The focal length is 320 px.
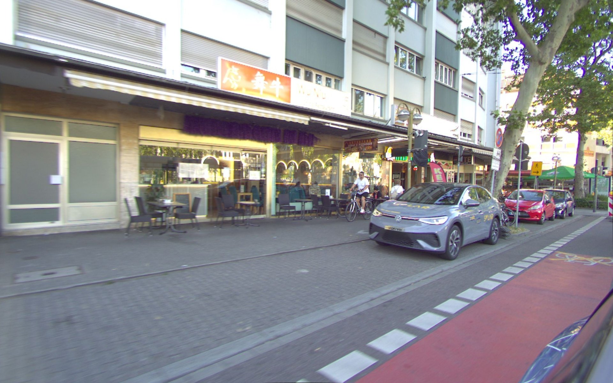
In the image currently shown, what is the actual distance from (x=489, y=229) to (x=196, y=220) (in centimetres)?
817

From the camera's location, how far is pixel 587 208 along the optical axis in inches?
864

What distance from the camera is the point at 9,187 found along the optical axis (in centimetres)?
712

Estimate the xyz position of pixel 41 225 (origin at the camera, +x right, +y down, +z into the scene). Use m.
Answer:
(-6.16, 0.85, 7.47)

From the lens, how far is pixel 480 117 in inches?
937

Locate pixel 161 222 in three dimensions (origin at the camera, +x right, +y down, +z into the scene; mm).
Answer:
(-3878, 918, 8741)

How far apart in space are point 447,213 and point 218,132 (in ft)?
22.6

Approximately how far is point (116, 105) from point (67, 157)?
1.71 m

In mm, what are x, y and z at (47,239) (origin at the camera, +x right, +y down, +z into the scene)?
(-5364, 1043, 6679)

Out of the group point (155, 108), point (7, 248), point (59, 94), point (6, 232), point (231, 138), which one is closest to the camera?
point (7, 248)

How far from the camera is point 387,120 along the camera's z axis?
13.6 meters

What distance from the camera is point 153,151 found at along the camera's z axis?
14772 mm

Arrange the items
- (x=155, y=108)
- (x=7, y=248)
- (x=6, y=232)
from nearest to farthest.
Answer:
(x=7, y=248)
(x=6, y=232)
(x=155, y=108)

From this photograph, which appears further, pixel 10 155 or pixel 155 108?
pixel 155 108

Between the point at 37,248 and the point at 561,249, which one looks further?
the point at 561,249

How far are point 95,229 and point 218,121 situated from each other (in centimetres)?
440

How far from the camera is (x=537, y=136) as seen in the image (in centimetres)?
4257

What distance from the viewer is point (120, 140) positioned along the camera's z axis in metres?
8.36

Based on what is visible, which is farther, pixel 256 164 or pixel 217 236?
pixel 256 164

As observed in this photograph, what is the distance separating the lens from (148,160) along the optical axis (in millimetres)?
14663

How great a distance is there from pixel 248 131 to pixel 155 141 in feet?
9.73

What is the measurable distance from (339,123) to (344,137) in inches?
127

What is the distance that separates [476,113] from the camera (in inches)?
899
